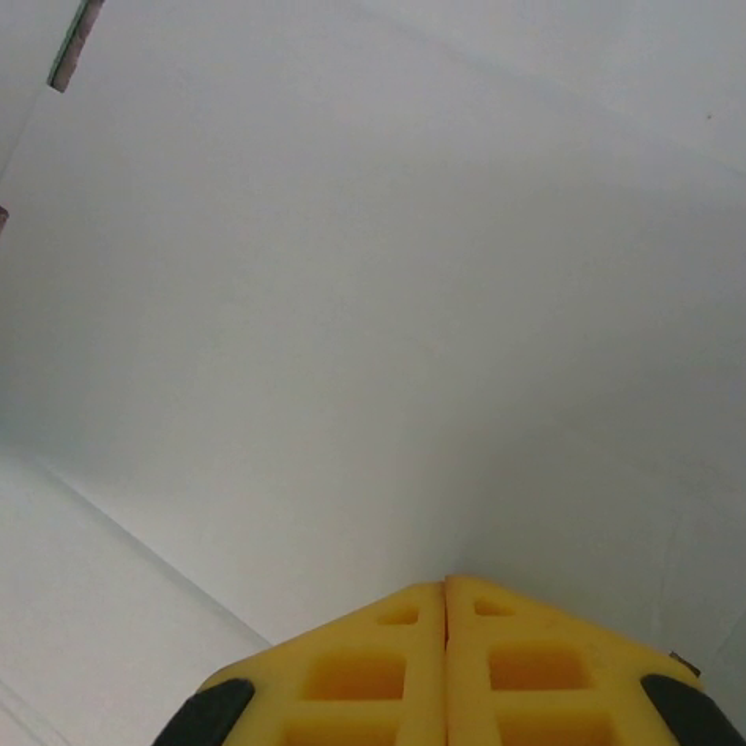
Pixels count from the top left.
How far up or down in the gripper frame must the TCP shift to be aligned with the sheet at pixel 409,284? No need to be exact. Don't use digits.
Forty-four millimetres up.
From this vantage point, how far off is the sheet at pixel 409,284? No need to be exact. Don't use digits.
Ninety-eight millimetres.
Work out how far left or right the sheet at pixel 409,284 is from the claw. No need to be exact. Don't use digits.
Six millimetres to the left.
